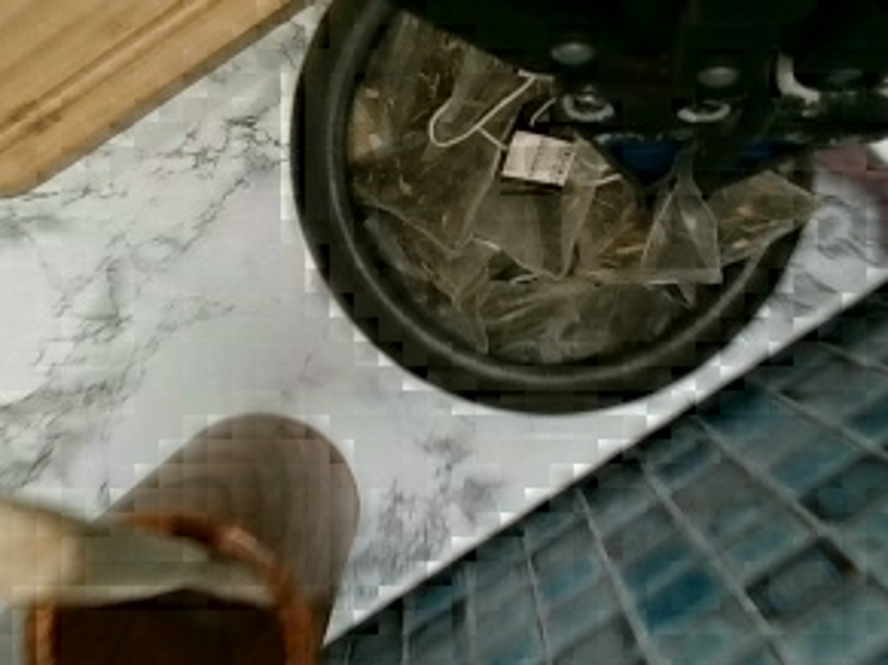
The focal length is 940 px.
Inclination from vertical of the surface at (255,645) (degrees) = 7
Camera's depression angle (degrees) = 81
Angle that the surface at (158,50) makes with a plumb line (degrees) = 87
